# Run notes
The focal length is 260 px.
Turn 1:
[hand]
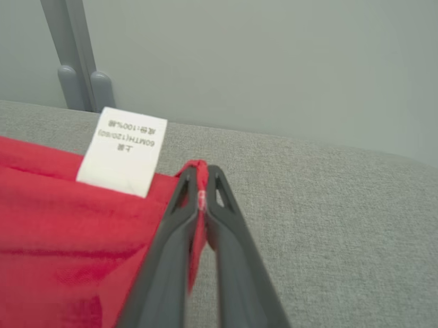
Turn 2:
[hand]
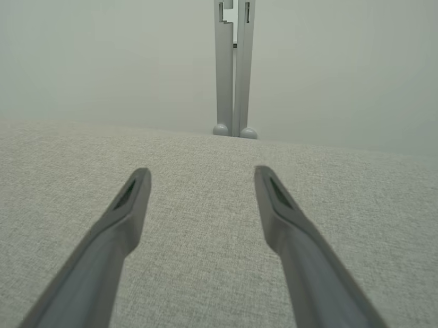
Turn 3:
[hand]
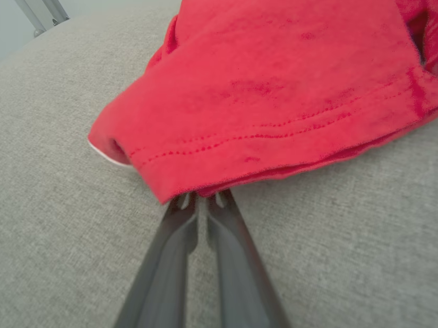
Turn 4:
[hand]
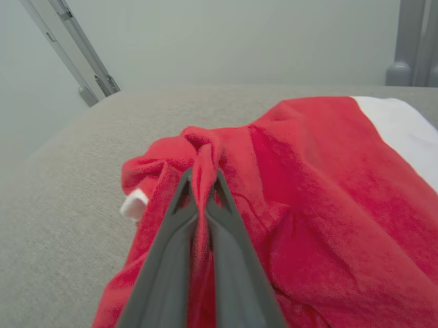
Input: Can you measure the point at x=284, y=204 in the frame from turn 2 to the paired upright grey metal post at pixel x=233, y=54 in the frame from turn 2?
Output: 0.533 m.
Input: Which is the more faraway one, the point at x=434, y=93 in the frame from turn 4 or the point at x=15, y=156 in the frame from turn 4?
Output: The point at x=15, y=156 in the frame from turn 4.
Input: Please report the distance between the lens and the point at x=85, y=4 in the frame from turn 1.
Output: 0.393 m.
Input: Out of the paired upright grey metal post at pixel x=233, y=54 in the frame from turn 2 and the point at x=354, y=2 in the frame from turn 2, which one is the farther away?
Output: The paired upright grey metal post at pixel x=233, y=54 in the frame from turn 2.
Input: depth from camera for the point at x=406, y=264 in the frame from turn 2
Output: 0.181 m.
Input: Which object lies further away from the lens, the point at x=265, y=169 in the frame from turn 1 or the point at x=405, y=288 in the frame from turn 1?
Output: The point at x=265, y=169 in the frame from turn 1.
